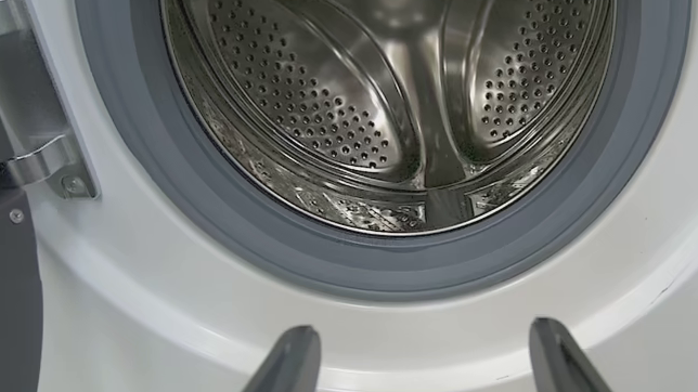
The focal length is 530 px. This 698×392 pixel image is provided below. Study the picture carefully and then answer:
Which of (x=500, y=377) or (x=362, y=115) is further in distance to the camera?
(x=362, y=115)

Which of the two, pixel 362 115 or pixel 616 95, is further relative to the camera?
pixel 362 115

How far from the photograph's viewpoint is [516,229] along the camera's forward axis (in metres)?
0.347

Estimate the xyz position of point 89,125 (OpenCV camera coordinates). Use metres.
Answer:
(-0.141, -0.038, 0.326)

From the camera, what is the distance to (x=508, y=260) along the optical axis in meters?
0.348

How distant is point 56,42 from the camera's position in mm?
305

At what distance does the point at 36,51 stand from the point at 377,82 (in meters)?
0.396

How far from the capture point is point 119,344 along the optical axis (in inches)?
15.08

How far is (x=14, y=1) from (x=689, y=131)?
0.366 meters

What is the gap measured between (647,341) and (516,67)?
1.203 ft

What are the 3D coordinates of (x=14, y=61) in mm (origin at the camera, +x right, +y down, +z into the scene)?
(-164, -66, 298)

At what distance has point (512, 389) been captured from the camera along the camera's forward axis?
38.3 centimetres

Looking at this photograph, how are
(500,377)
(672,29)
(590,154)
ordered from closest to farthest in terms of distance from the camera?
(672,29) → (590,154) → (500,377)

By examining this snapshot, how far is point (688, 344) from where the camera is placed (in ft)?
1.146

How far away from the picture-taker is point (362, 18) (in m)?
0.616

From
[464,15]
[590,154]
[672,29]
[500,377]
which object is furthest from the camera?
[464,15]

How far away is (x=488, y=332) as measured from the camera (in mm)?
380

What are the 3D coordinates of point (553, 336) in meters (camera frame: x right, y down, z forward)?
(0.036, 0.025, 0.089)

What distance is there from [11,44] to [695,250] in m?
0.406

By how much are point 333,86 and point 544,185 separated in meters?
0.357

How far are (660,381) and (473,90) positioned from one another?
1.266 feet

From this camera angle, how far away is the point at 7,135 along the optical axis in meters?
0.293

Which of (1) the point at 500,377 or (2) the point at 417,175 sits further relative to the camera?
(2) the point at 417,175
